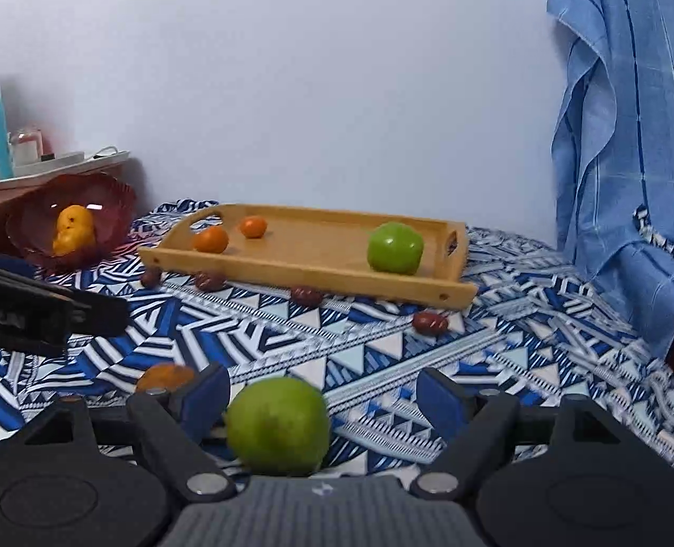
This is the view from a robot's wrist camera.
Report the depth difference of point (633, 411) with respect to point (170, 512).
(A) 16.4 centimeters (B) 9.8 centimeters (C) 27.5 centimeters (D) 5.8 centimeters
(A) 16.4 centimeters
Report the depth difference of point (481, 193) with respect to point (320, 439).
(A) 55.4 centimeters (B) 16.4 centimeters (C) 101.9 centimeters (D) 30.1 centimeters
(A) 55.4 centimeters
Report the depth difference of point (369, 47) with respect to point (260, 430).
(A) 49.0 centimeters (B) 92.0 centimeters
(A) 49.0 centimeters
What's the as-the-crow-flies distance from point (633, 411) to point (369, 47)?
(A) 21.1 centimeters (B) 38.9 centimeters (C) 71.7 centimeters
(C) 71.7 centimeters
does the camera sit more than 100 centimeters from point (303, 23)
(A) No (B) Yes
(A) No
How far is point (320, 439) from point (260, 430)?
3.1 centimeters
